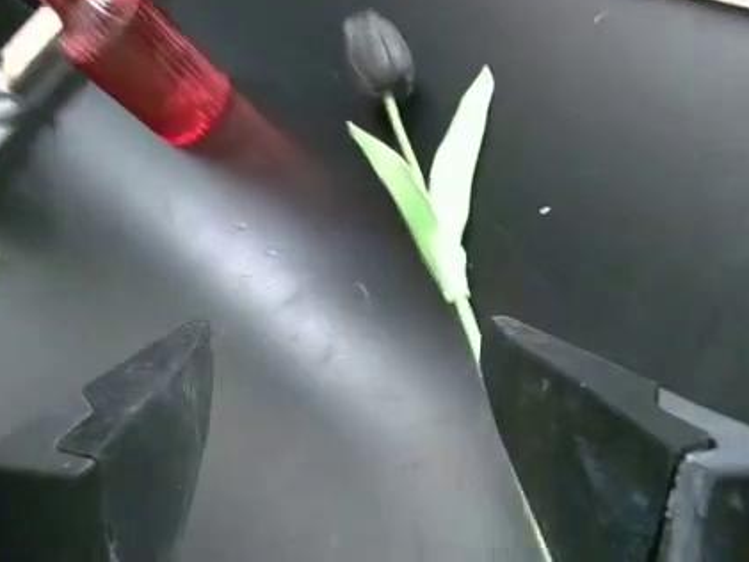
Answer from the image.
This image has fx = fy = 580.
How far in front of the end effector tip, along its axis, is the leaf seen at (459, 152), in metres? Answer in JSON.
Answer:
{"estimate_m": 0.163}
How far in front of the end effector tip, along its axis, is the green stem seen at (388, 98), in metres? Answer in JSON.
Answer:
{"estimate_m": 0.205}
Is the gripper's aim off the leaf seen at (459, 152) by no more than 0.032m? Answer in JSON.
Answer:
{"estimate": false}
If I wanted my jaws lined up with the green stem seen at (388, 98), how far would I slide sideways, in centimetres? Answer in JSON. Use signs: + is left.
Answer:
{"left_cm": -2.9}
